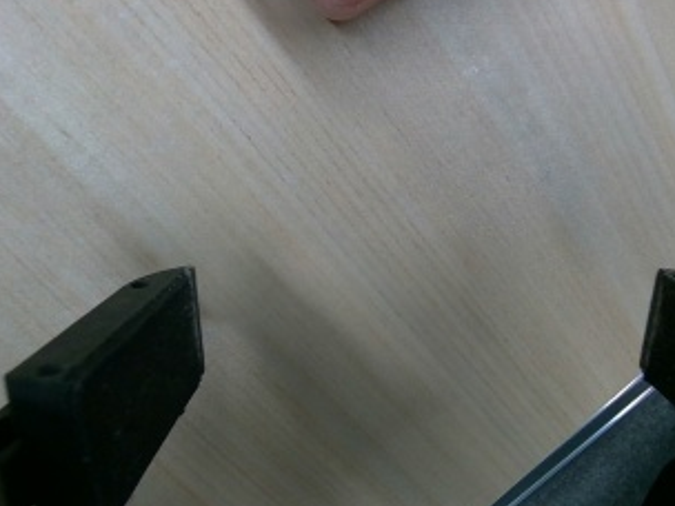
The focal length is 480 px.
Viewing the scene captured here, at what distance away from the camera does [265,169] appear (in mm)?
112

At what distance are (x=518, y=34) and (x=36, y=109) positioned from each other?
10.8 centimetres

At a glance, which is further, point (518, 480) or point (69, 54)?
point (518, 480)

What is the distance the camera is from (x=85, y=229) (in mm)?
111

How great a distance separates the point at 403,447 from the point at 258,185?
0.079 m

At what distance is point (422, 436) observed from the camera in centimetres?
13.0

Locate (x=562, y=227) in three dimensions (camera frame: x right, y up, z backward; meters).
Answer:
(0.059, 0.007, -0.122)

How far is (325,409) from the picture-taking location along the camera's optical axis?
0.125 m

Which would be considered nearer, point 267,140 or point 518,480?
point 267,140

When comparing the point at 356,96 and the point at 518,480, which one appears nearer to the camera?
the point at 356,96

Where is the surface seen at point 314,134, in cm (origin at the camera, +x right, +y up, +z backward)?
(-0.5, 2.7, -11.2)

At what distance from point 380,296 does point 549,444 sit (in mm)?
70

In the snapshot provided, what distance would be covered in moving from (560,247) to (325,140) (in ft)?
0.221

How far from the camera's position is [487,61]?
11.2 cm

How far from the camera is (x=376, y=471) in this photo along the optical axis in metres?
0.131

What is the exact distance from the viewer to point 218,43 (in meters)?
0.106

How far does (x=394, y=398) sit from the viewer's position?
127mm
